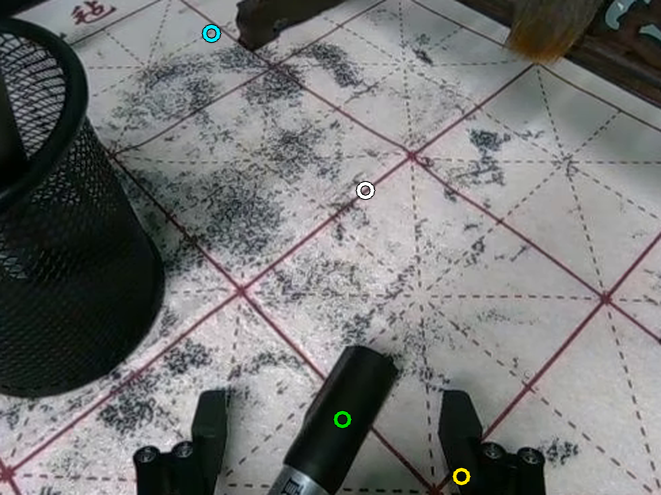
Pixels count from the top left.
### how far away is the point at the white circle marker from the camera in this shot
241 millimeters

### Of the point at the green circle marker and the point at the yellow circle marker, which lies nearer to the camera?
The point at the yellow circle marker

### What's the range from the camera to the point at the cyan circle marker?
307 millimeters

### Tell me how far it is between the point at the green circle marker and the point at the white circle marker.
108 millimeters

